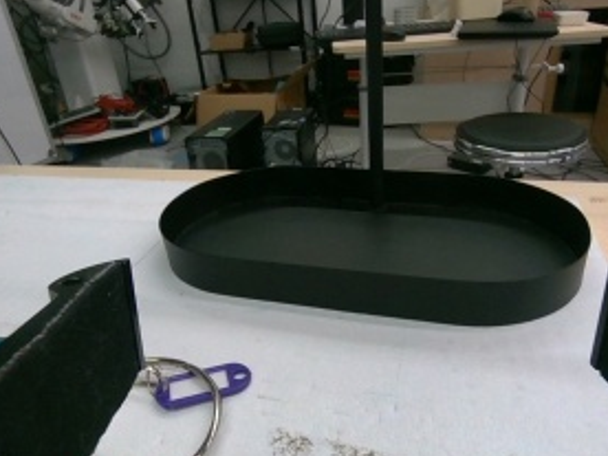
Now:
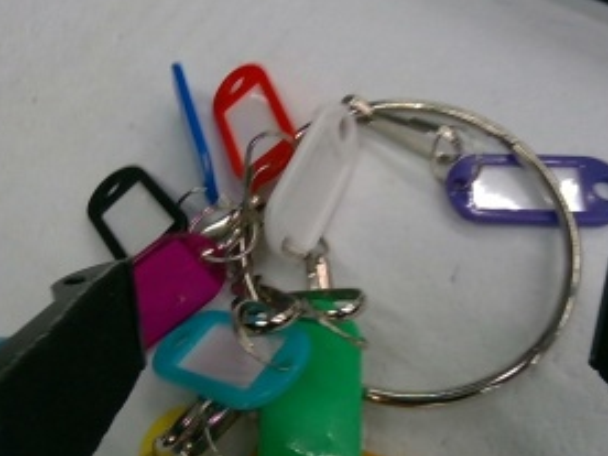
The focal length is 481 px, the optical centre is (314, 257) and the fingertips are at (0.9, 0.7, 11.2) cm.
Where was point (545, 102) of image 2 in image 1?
[209, 344]
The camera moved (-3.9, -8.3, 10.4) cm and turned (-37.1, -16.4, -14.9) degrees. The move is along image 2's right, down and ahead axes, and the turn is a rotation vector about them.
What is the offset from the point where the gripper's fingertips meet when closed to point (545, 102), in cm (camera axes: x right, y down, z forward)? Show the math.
In image 1: (209, 344)
Lens distortion: small
Without the rotation = (209, 344) rotated by (37.1, 16.4, 14.9) degrees = (372, 2)
Shift in x = 372 - 545 = -173 px
Pixels from centre = 372 - 314 = 58 px
Depth = (focal length * move right - pixels from centre * move ahead) / shift = (481 * (-3.9) - 58 * 10.4) / (-173) = (-1875.9 - 603.2) / (-173) = -2479.1 / (-173) = 14.3 cm
Right of the camera = (x - centre x) * depth / focal length = (545 - 314) * 14.3 / 481 = 6.9 cm
Down from the camera = (y - centre y) * depth / focal length = (102 - 257) * 14.3 / 481 = -4.6 cm
Offset = (right, down, depth) - fingertips = (6.9, -4.6, 14.3) - (0.9, 0.7, 11.2) = (6.0, -5.3, 3.1) cm
Would the fingertips close on that exact spot? no
